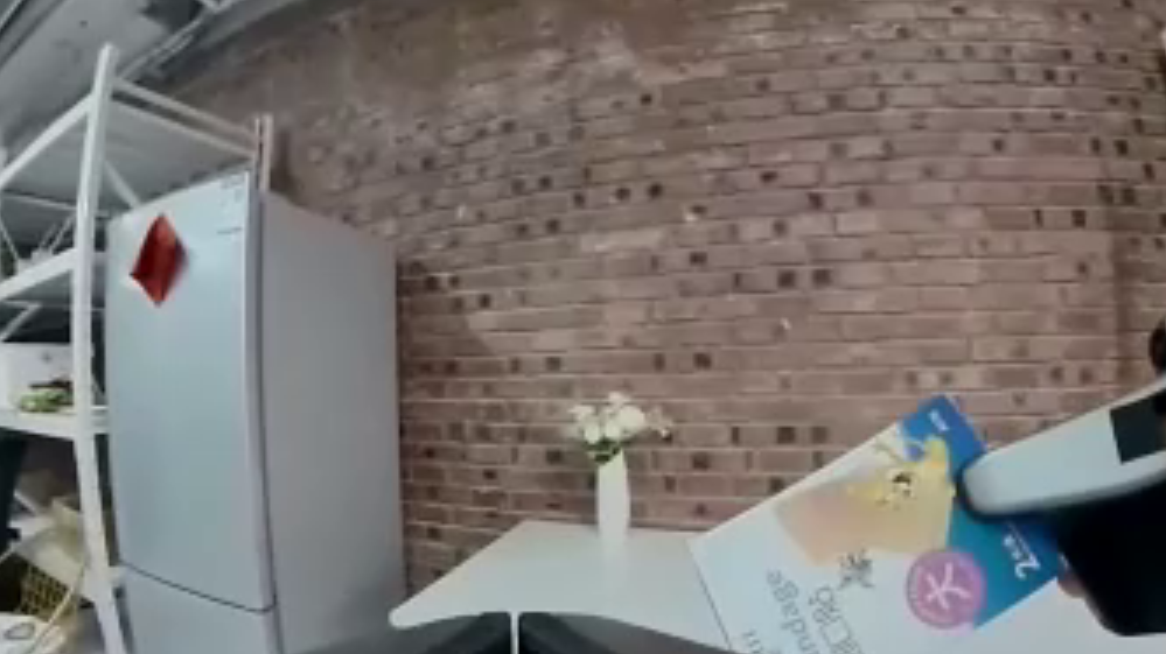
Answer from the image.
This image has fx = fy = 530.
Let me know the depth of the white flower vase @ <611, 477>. 47.3 inches
